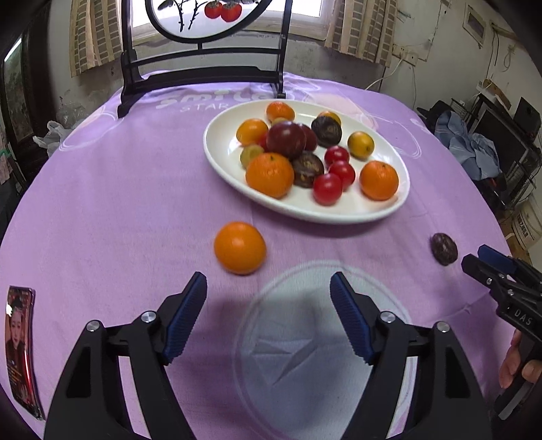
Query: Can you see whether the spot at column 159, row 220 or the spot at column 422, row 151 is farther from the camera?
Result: the spot at column 422, row 151
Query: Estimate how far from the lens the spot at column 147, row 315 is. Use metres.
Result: 0.071 m
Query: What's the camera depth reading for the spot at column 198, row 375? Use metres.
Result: 0.108 m
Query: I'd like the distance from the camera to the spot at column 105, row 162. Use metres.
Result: 0.218 m
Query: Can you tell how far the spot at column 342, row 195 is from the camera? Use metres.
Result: 0.210 m
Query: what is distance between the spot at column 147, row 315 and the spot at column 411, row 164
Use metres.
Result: 0.383 m
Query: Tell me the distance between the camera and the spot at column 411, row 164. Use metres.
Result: 0.279 m
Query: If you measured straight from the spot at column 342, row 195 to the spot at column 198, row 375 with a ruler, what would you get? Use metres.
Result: 0.210 m
